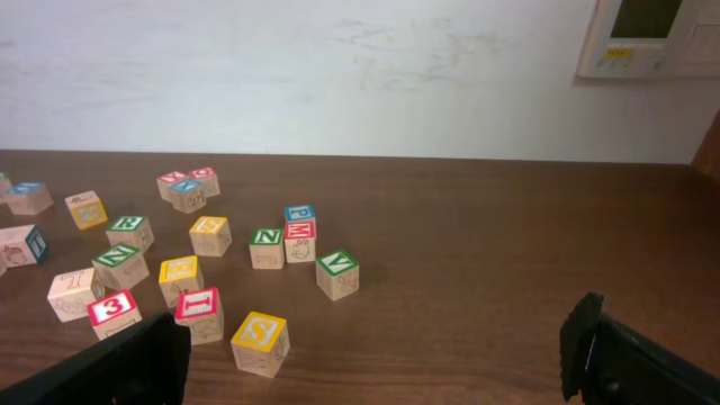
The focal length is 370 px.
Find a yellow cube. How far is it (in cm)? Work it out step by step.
Position in the image: (86, 207)
Endpoints: (81, 193), (92, 225)
Size in the image = √((92 - 81)² + (225 - 193)²) = 34 px
Actual size ≈ 4.0 cm
Depth = focal length × actual size / size in the image = 370 × 4.0 / 34 = 43.5 cm
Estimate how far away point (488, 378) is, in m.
0.268
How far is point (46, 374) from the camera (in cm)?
6.0
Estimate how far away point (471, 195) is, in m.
0.513
